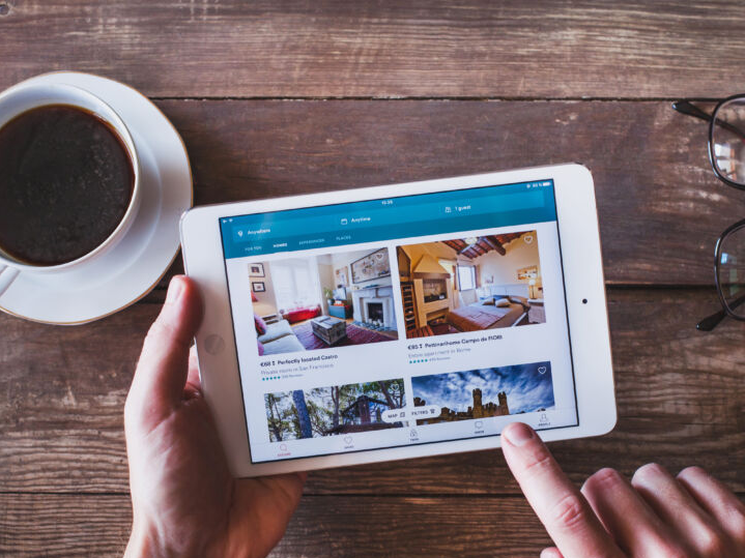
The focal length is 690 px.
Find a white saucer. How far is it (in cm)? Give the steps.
Location: (124, 256)
Opposite edges: (25, 318), (174, 127)
Span in the image = √((174 - 25)² + (318 - 127)²) = 242 px
Actual span ≈ 13.5 cm
Depth = focal length · actual span / span in the image = 690 · 13.5 / 242 = 38.5 cm
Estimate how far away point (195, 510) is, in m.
0.351
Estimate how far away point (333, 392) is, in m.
0.354
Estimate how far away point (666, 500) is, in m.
0.351
